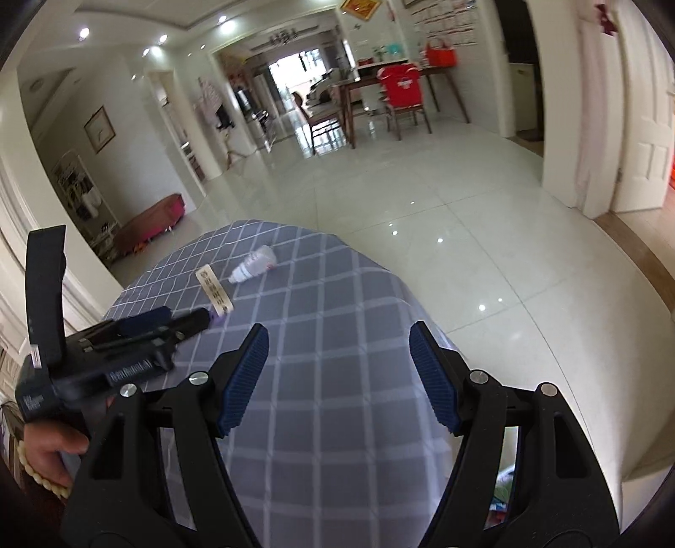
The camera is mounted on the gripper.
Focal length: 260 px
**Question:** ok so the point at (378, 91) and the point at (185, 316), which one is further away from the camera in this shot
Answer in JSON.
**Answer:** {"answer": "point at (378, 91)"}

**Question:** From where this photo was taken, how far away is the point at (476, 68) (metres)? Answer in JSON.
**Answer:** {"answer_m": 1.7}

**Question:** What's the range from the camera to the point at (468, 211) (metres)? Answer in JSON.
**Answer:** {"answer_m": 1.3}

**Question:** Quick check: how far is the point at (471, 384) from the point at (476, 68) (metres)? Answer in JSON.
**Answer:** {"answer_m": 2.8}

